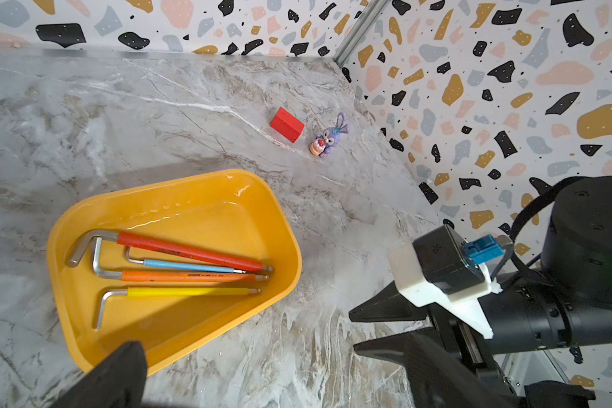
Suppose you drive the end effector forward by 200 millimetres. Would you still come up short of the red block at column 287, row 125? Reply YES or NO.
YES.
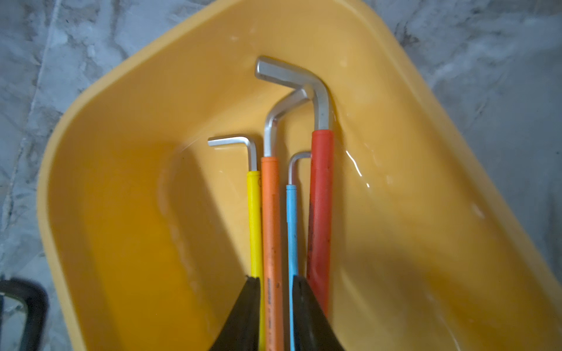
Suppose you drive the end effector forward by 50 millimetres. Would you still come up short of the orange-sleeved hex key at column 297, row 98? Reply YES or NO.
YES.
